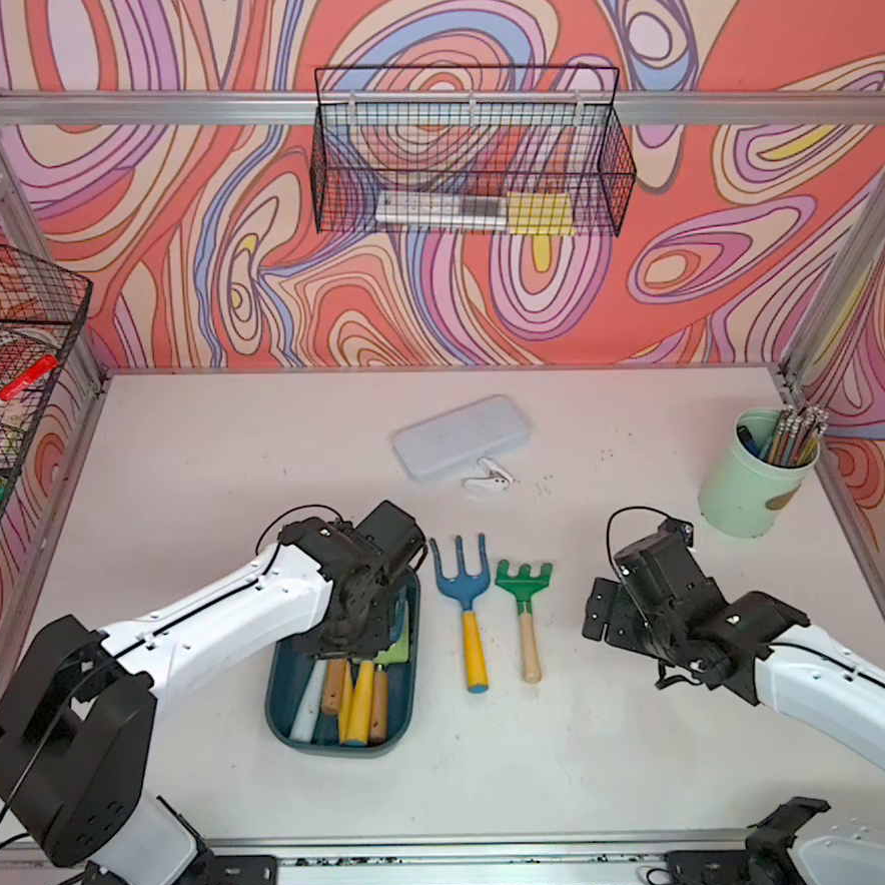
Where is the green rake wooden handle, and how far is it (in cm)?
(525, 586), 97.4 cm
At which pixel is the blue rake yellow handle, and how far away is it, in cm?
(470, 589), 97.2 cm
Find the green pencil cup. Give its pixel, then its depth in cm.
(755, 474), 92.7 cm
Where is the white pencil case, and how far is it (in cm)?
(452, 439), 112.1 cm
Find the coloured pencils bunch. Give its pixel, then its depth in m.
(800, 428), 0.914 m
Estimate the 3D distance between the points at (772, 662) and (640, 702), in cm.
35.2
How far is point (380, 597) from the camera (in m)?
0.79
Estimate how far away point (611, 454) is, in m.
1.12
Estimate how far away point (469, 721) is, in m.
0.87
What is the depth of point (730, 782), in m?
0.83
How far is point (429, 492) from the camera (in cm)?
107.3
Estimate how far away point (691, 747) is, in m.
0.86
